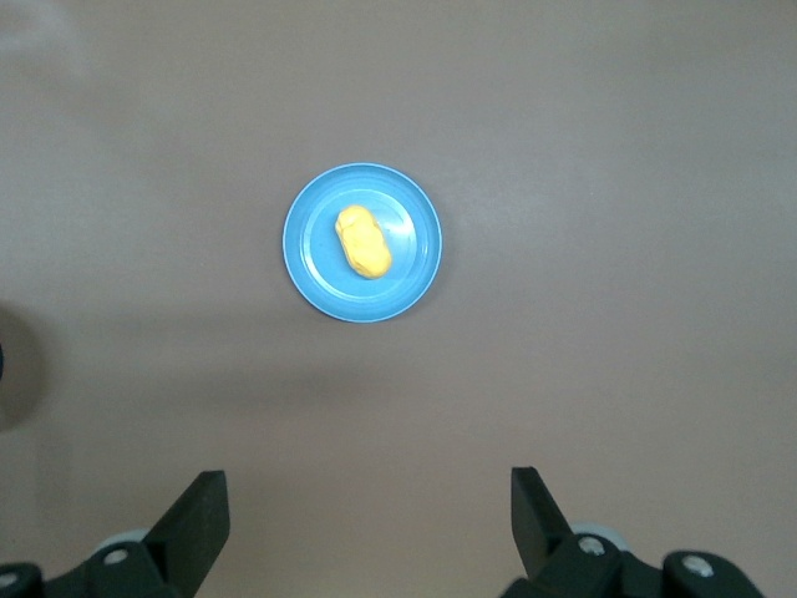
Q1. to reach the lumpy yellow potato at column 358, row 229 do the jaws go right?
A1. Nope.

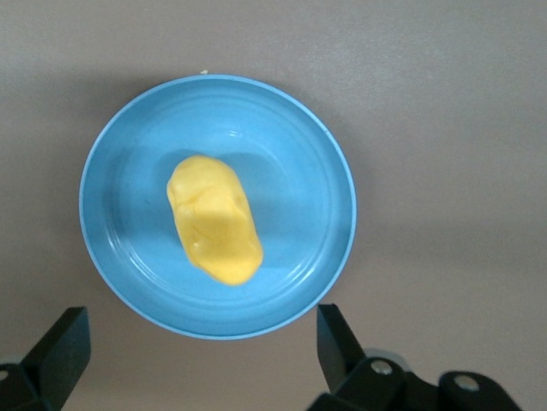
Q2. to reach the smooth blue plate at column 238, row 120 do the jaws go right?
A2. Yep.

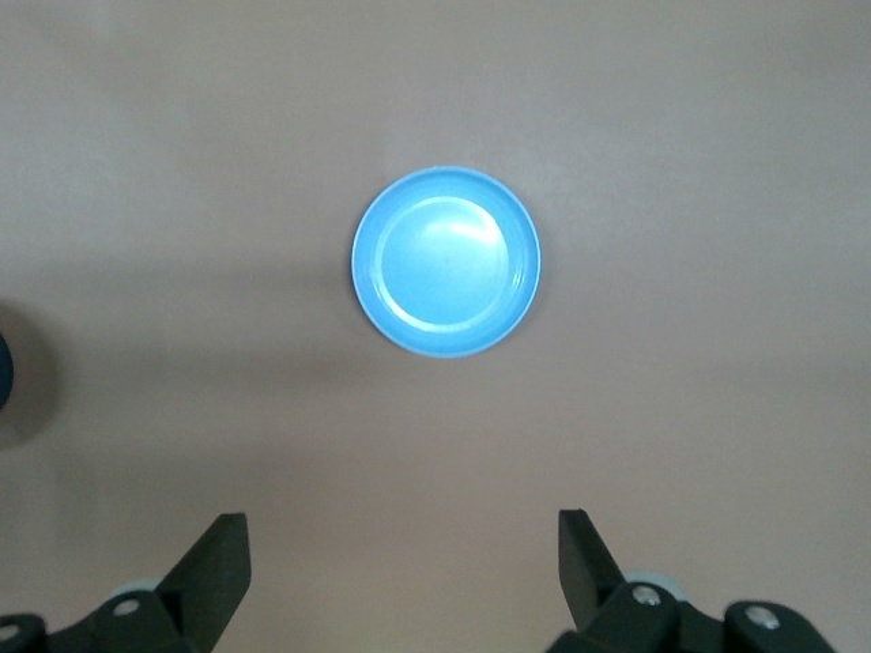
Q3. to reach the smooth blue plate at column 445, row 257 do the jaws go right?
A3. Yep.

